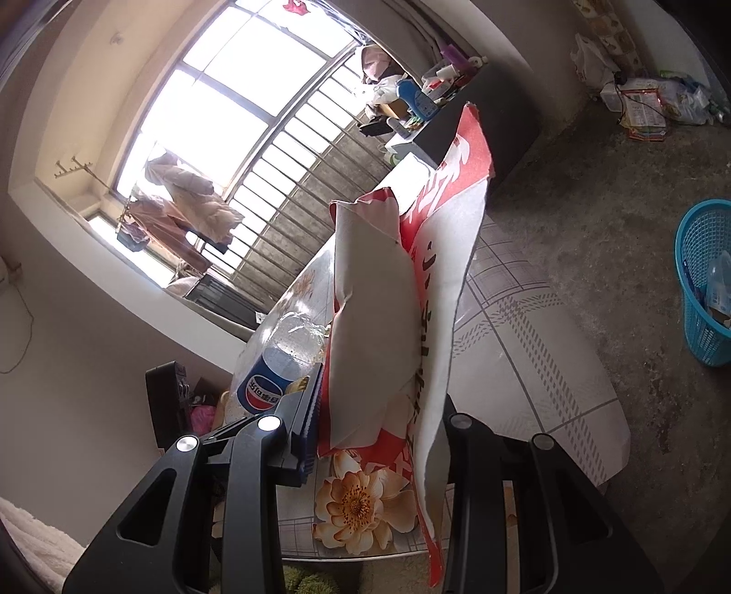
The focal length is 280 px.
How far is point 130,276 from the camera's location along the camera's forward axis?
1.219 meters

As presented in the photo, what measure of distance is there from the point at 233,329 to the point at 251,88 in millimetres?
2059

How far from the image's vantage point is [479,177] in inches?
2.63

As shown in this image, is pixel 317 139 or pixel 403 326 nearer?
pixel 403 326

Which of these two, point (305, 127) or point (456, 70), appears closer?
point (456, 70)

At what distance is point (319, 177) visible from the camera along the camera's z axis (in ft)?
7.365

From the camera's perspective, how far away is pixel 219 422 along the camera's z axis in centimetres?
118.7

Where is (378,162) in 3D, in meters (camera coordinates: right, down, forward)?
(0.137, -1.204, 2.227)

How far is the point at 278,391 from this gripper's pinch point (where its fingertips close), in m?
0.231

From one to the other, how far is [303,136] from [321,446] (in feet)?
8.013

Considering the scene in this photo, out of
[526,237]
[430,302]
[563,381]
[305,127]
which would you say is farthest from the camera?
[305,127]

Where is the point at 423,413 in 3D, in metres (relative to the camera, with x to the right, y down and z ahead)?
(0.018, 0.034, 0.078)

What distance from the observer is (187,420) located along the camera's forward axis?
7.26 inches

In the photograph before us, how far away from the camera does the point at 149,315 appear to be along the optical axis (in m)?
1.197

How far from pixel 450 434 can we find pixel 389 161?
240.2 centimetres

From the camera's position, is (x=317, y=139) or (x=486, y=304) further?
(x=317, y=139)

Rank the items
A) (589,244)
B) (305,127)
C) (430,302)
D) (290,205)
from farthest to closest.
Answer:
(290,205) > (305,127) > (589,244) > (430,302)

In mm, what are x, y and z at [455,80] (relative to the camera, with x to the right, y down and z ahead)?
(377, -902, 836)

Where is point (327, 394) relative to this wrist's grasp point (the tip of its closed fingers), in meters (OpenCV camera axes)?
(-0.013, -0.005, -0.039)

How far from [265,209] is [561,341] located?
2.552 meters

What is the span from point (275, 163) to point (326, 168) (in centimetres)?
44.7

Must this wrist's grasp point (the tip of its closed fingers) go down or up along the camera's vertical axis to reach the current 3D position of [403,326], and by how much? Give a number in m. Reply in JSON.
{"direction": "up", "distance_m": 0.029}

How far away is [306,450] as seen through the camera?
0.073m

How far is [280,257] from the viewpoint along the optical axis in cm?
261.3

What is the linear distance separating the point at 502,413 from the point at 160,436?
23.9 centimetres

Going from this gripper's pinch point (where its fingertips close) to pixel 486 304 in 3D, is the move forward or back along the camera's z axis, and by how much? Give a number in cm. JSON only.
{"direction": "forward", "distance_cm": 5.4}

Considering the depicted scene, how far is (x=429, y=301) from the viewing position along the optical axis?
8.5 centimetres
